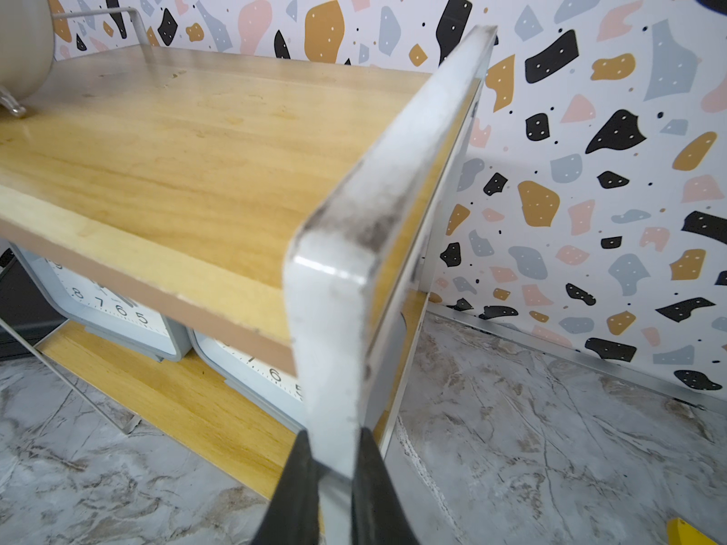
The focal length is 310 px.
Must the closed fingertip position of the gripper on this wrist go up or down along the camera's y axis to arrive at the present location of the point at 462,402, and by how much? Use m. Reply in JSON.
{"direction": "down", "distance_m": 0.104}

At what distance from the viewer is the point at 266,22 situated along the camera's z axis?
37.7 cm

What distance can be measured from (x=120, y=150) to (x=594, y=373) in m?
0.56

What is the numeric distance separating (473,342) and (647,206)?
24.3 cm

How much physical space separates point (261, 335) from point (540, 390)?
462mm

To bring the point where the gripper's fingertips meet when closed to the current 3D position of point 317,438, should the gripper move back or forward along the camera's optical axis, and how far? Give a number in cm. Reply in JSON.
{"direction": "back", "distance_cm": 2.9}

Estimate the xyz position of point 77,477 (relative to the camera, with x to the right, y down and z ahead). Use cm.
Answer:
(-31.4, 21.0, 30.6)

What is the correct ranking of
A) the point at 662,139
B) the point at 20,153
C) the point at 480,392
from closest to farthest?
the point at 20,153 < the point at 662,139 < the point at 480,392

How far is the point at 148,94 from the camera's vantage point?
0.509ft

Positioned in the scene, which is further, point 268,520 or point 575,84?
point 575,84

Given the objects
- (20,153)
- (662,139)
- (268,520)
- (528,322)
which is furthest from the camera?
(528,322)

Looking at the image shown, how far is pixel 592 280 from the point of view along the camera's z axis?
1.403 feet

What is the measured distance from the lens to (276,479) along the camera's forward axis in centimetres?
18.8

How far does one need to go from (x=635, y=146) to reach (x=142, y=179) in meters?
0.43

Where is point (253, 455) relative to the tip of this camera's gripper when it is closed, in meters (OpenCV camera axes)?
(-0.065, 0.062, 0.100)

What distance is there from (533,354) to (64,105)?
0.54 metres

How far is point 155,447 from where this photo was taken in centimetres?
33.4

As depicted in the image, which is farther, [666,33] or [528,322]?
[528,322]

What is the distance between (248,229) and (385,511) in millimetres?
68

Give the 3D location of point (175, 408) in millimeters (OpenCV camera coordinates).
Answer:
(-138, 93, 211)

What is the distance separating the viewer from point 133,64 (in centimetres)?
20.3

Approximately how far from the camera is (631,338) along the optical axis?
45.3cm

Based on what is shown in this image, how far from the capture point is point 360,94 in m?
0.16

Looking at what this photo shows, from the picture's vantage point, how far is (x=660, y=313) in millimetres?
420

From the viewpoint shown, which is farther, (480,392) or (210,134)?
(480,392)

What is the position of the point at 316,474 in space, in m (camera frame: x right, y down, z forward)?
(-0.012, 0.048, 0.077)

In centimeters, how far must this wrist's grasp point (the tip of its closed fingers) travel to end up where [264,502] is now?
29.1
